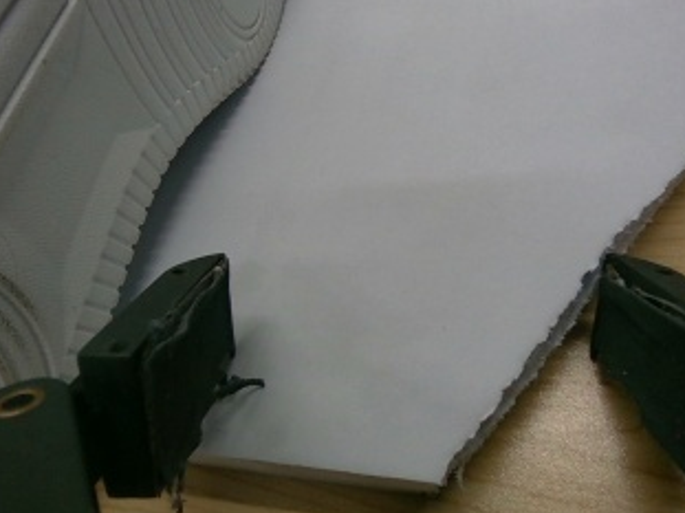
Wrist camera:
the sneaker sole @ x=3, y=157 depth from viewpoint (millimetres) = 94
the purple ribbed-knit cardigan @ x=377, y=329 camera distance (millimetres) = not in view
point x=397, y=67 range from camera (millimetres) = 148
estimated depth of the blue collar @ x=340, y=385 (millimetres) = not in the image
